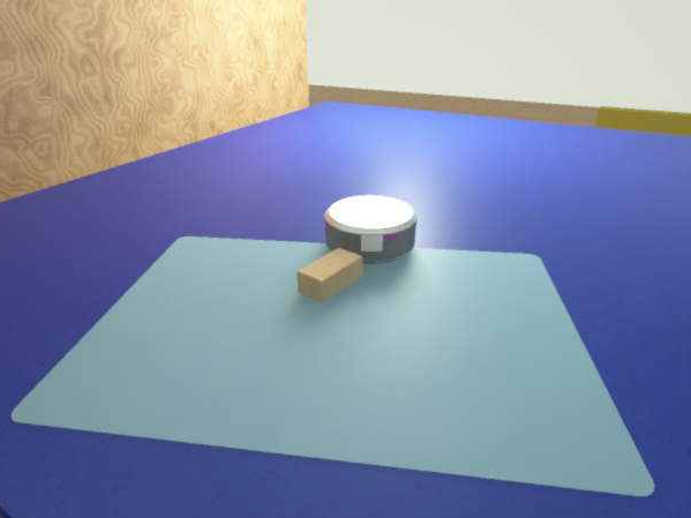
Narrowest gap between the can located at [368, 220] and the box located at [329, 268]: 0.4 inches
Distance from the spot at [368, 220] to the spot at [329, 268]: 2.7 inches
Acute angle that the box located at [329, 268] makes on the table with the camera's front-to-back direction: 38 deg
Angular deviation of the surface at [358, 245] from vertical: 0 deg
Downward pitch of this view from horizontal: 28 deg
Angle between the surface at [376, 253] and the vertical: 0 deg
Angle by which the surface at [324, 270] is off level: 1 deg
